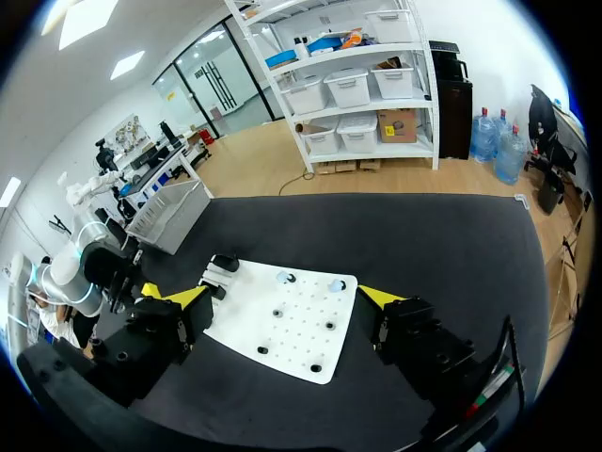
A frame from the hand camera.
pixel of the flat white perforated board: (293, 325)
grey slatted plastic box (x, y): (174, 212)
